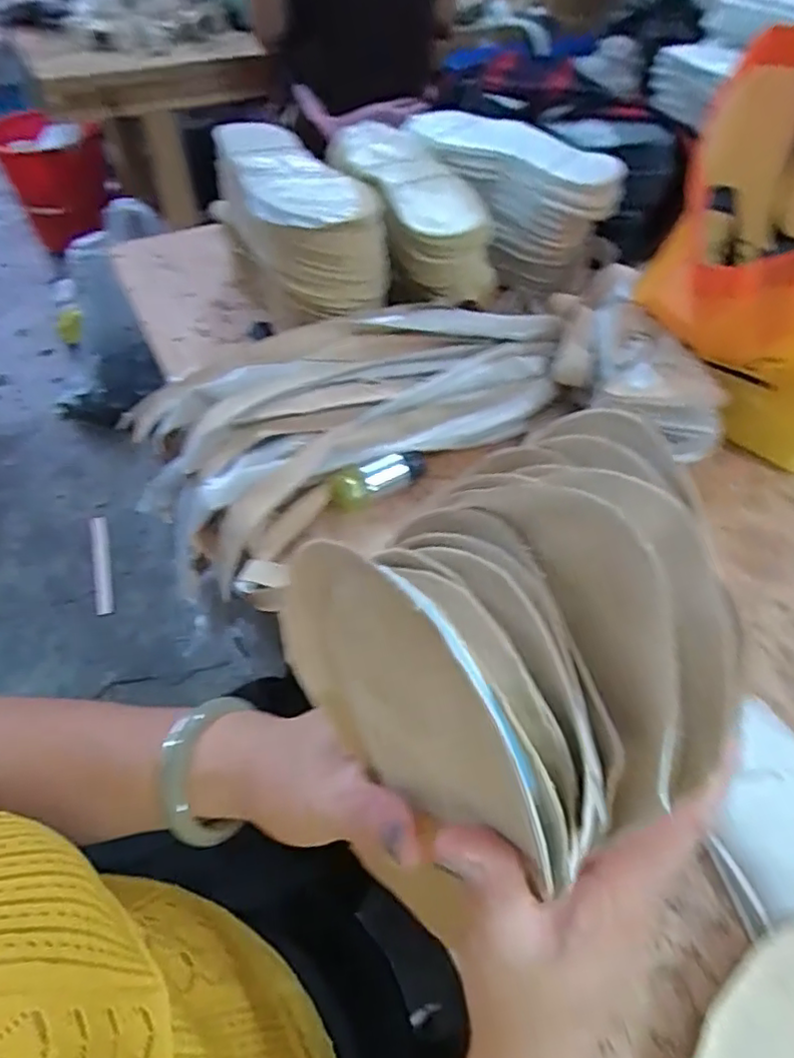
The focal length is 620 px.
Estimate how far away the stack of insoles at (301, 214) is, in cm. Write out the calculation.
Opposite edges: (277, 125), (277, 331)
Actual span ≈ 21.1 cm
Apparent span = 331 − 125 = 206 px
Distance = focal length × actual span / apparent span = 620 × 21.1 / 206 = 63.5 cm
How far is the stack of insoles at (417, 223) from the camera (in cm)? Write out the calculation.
Opposite edges: (374, 121), (461, 305)
Actual span ≈ 21.5 cm
Apparent span = √((461 − 374)² + (305 − 121)²) = 204 px
Distance = focal length × actual span / apparent span = 620 × 21.5 / 204 = 65.3 cm
